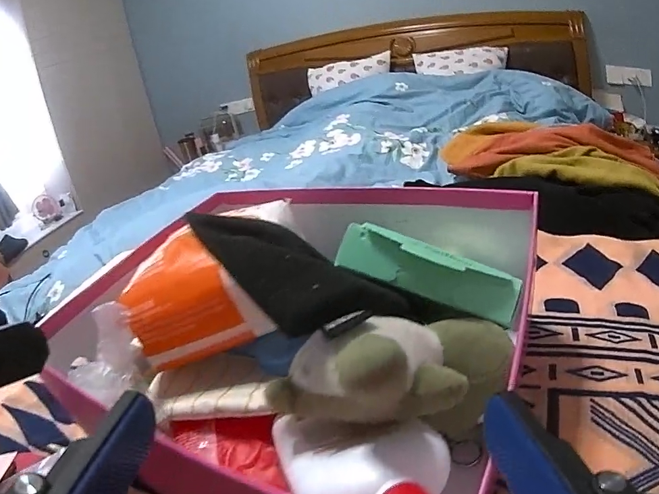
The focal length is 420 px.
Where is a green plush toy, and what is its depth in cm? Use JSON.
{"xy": [388, 372], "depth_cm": 15.1}
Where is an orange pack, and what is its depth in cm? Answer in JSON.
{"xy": [186, 304], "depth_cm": 25.8}
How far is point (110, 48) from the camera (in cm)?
225.5
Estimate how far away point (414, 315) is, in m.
0.222
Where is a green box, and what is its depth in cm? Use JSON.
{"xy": [435, 270], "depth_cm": 21.7}
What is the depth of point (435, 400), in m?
0.166
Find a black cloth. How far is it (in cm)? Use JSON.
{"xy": [294, 277], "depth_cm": 18.9}
